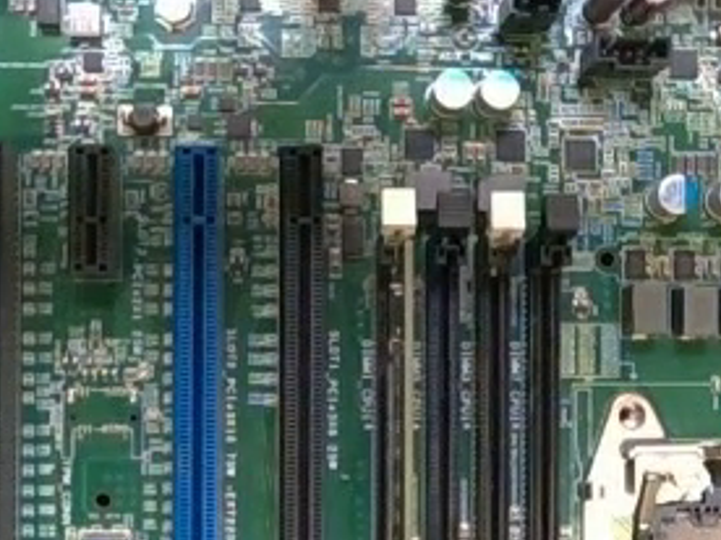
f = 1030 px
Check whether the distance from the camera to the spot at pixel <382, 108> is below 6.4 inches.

No.

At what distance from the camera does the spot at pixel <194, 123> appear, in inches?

8.3 inches.

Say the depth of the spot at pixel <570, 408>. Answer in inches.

8.3 inches.

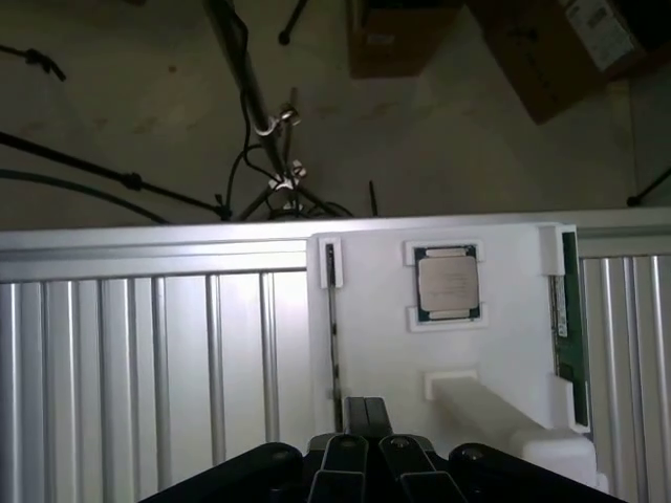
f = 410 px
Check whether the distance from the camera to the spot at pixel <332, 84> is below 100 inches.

Yes.

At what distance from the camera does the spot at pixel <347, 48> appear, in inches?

47.4 inches.

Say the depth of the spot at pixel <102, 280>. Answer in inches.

11.9 inches.

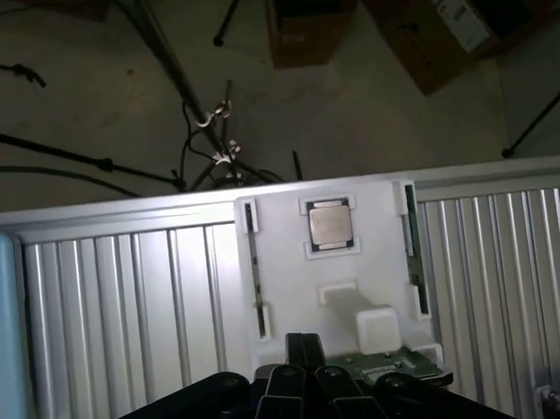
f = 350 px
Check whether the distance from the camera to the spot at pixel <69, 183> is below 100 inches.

Yes.

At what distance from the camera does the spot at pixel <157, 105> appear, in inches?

49.0 inches.

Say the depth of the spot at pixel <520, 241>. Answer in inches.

15.8 inches.

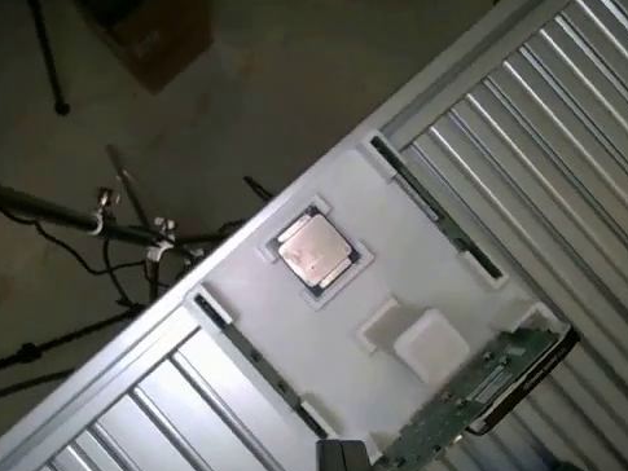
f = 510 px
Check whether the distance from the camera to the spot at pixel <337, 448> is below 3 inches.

No.

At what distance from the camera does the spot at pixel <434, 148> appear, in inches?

15.9 inches.

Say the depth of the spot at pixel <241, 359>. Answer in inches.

14.2 inches.

